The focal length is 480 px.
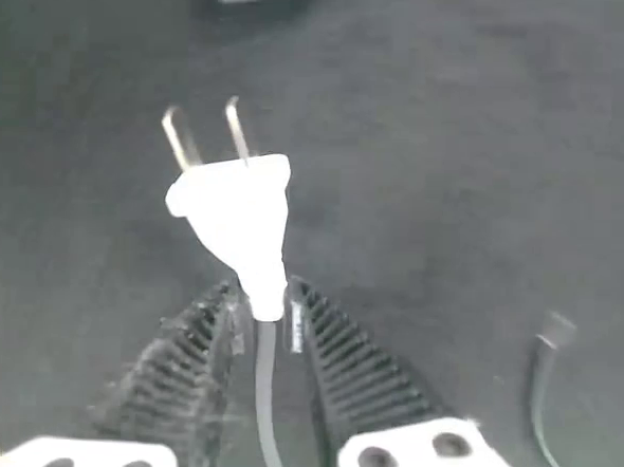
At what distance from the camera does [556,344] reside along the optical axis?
0.199 meters

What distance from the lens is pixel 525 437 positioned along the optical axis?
210 millimetres

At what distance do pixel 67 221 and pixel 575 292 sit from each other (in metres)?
0.185

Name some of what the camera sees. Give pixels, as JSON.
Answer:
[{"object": "white two-prong plug", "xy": [234, 209]}]

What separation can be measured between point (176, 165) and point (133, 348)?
6.2 cm

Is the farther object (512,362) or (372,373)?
(512,362)

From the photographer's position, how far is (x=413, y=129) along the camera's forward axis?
15.5 centimetres

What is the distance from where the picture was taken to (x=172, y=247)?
0.487 ft

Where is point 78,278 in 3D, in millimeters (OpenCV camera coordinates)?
(-71, 14, 145)

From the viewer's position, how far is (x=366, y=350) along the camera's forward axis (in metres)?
0.098

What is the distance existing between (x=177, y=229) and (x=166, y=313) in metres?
0.028

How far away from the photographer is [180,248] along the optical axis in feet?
0.489

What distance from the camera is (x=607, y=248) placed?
0.623ft

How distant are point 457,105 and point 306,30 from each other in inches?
2.15

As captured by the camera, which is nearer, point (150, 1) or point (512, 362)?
point (150, 1)

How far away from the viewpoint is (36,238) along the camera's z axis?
13.8cm

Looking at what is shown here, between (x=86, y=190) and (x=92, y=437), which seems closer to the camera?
(x=92, y=437)

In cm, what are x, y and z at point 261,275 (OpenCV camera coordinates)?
(-1.3, 1.1, 12.7)
